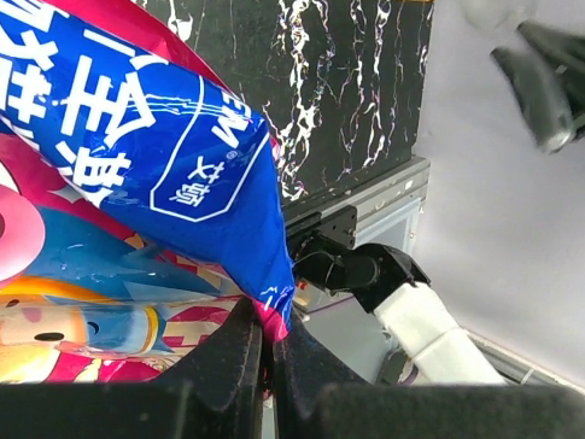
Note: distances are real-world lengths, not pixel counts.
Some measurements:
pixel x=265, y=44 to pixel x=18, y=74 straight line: 36cm.
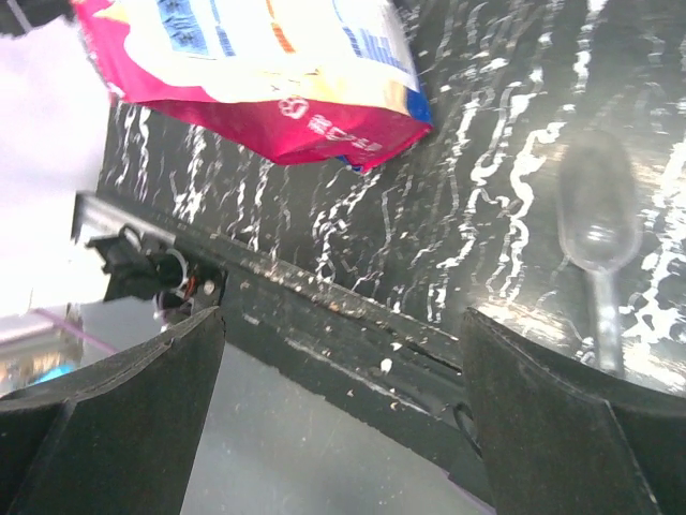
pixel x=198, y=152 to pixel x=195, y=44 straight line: 38cm.
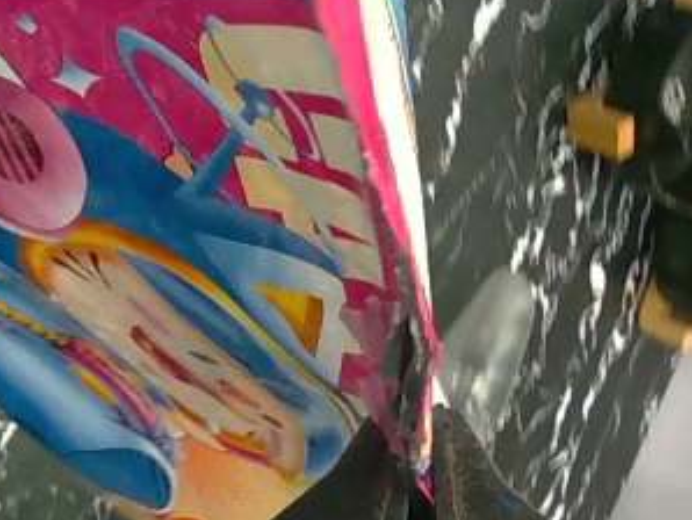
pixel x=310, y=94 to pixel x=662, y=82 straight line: 46cm.
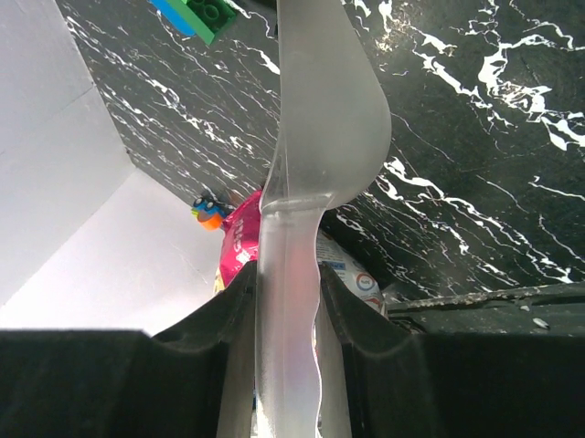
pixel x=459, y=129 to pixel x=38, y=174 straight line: 77cm.
